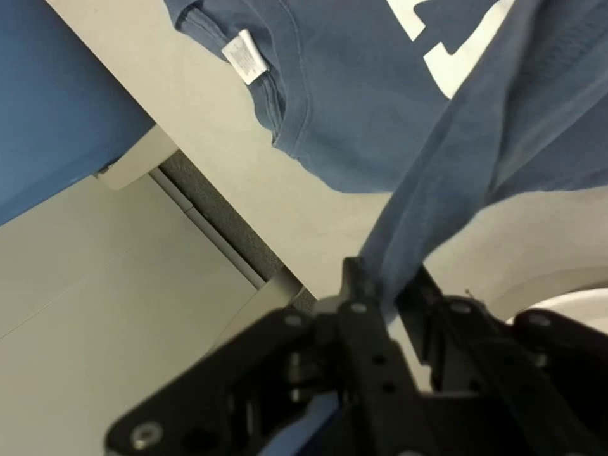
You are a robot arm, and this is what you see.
What's the camera depth reading for the point at (349, 321)? In cm, please. Round it.
Answer:
12 centimetres
What's nearer the camera in this picture, the point at (301, 278) or the point at (74, 244)?
Answer:
the point at (301, 278)
How far is the point at (453, 132) from me, looking through this camera? In cm, please. Round it.
Answer:
16 centimetres
Of the point at (130, 28) and the point at (319, 355), which lies nearer to the camera?
Answer:
the point at (319, 355)
Would you say the point at (369, 189) lies more than 20 centimetres from where the camera is? Yes or no?
Answer:
yes
What's the as-the-crow-flies distance from the point at (349, 321) to the point at (453, 132)? In cm, please. Round it.
Answer:
8 centimetres
What's the spatial distance between the point at (369, 189) and the point at (74, 244)? In cm, please. Round it.
Answer:
137 centimetres
